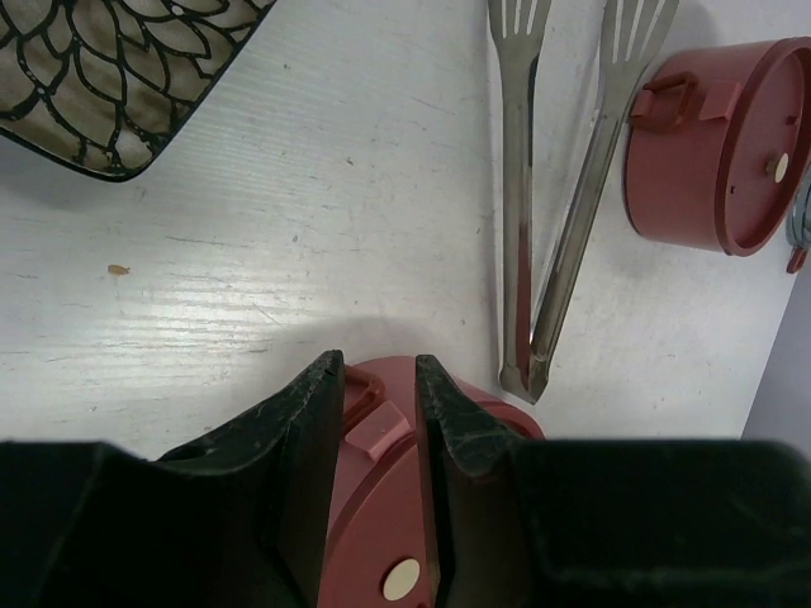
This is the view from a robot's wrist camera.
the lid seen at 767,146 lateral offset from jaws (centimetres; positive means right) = 27.0
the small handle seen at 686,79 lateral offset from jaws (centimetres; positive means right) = 19.0
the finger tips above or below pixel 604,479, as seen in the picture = above
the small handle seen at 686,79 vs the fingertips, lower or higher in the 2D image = higher
